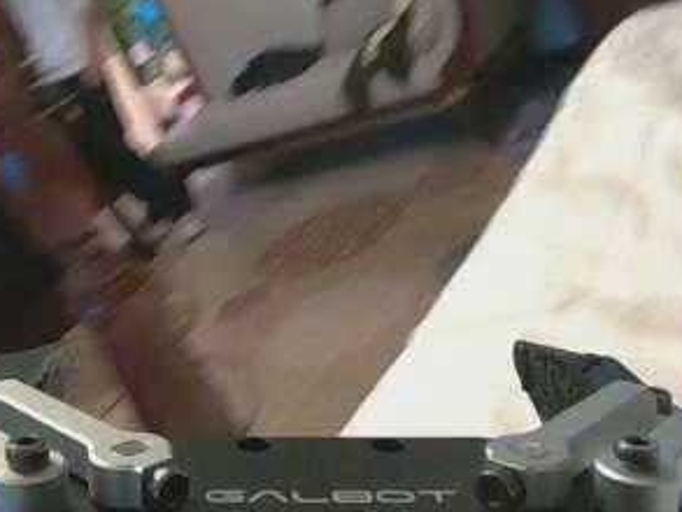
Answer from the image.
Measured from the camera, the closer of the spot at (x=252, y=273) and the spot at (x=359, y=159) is the spot at (x=252, y=273).
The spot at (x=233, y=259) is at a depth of 3.47 m.
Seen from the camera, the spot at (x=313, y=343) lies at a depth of 2.59 m.
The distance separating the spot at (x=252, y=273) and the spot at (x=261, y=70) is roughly 1.42 m.
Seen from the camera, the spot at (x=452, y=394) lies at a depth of 0.86 m.
